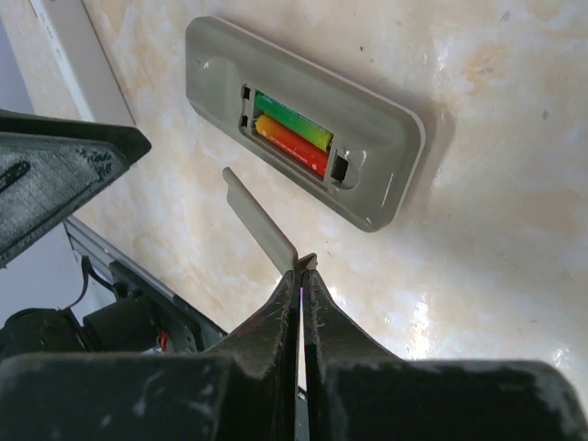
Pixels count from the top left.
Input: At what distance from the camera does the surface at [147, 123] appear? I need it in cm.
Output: 30.2 centimetres
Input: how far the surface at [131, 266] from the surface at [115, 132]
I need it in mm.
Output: 307 millimetres
